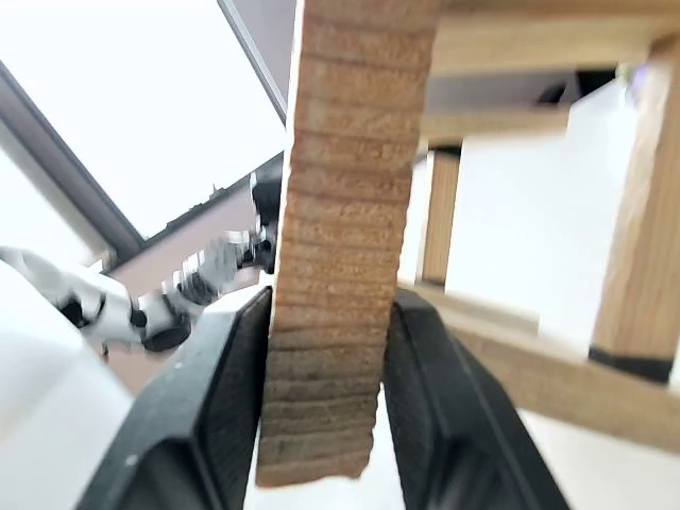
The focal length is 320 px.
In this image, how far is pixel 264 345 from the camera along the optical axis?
0.09 meters

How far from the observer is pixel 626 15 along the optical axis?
82 mm

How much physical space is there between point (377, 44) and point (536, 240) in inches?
16.35

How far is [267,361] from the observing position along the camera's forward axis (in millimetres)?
80

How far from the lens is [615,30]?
8.8cm

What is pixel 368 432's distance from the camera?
8.9 cm

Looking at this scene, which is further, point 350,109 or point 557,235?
point 557,235

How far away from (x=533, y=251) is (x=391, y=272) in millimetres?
389

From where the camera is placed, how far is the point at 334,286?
80 millimetres

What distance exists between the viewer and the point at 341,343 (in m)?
0.08

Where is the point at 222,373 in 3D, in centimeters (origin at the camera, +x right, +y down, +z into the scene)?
(-2.0, 1.9, 6.0)

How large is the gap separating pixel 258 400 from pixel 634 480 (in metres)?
0.23

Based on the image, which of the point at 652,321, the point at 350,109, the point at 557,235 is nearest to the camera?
the point at 350,109

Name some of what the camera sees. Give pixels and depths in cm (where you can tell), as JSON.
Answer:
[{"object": "leg", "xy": [629, 235]}, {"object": "crossbar", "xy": [531, 372], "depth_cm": 10.7}]

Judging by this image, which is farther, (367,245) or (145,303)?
(145,303)

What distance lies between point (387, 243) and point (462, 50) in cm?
7.4

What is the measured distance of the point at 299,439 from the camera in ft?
0.28

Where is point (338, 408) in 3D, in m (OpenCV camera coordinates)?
(0.002, 0.036, 0.086)
